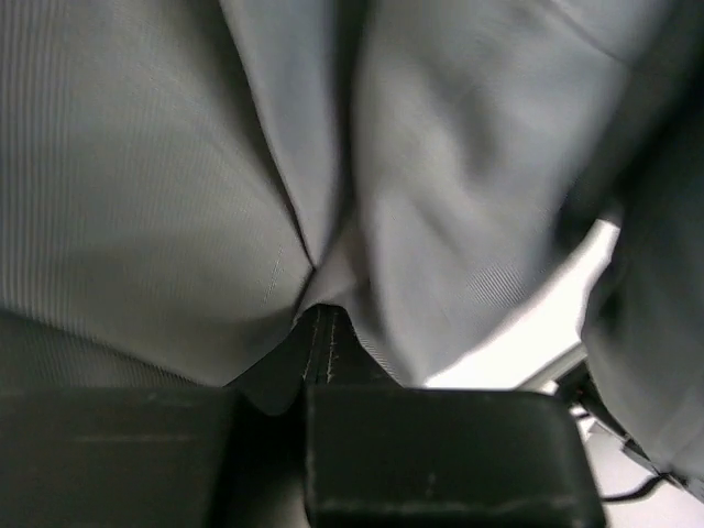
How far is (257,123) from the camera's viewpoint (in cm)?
10.8

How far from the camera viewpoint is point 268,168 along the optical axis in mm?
116

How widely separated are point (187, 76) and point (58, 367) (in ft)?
0.258

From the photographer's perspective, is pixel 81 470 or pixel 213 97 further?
pixel 213 97

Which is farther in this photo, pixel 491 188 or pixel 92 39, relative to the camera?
pixel 491 188

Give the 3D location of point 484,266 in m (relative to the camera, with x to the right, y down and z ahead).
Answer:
(0.046, 0.000, 0.140)

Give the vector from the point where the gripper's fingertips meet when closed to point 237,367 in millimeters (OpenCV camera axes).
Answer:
(-29, 16, -9)

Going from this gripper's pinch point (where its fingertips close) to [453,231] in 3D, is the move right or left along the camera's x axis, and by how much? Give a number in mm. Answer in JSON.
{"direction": "right", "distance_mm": 39}

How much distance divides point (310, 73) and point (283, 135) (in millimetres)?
17

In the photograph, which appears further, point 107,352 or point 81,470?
point 107,352

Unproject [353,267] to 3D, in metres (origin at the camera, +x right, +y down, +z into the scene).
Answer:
(0.003, 0.000, 0.139)

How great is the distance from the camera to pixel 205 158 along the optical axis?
0.106 meters

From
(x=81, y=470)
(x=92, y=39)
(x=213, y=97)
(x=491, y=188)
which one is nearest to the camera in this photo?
(x=81, y=470)

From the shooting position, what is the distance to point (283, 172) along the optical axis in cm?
11.7

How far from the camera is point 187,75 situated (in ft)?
0.308

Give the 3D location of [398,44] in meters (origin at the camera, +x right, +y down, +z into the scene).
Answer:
(0.013, -0.053, 0.101)

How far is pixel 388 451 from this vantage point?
0.104 ft

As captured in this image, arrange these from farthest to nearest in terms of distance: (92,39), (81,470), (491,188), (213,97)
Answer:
(491,188) > (213,97) > (92,39) > (81,470)

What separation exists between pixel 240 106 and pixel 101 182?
0.119ft

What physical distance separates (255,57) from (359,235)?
60 millimetres

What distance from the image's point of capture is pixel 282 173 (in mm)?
117

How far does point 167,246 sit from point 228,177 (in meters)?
0.024

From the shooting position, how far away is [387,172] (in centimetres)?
12.0

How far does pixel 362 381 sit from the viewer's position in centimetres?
8.4

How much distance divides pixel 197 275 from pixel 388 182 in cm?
5.9

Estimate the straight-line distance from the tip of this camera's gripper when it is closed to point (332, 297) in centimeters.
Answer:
1.0
